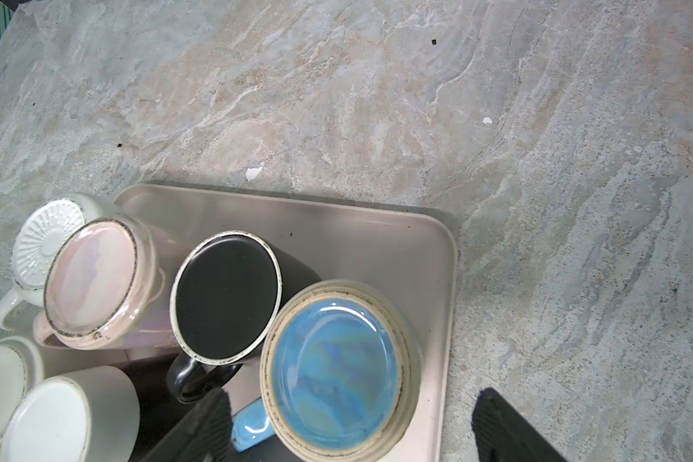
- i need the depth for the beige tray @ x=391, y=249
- about 28.8 cm
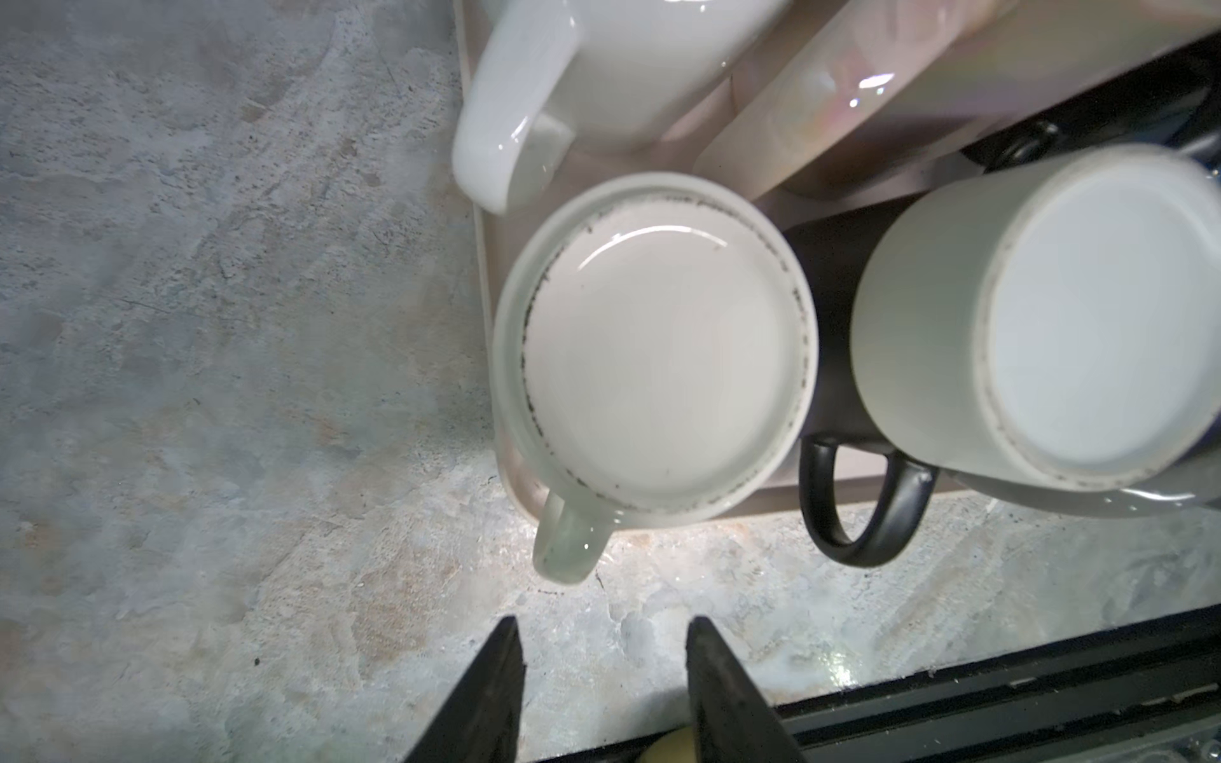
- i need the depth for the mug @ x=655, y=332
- about 10.5 cm
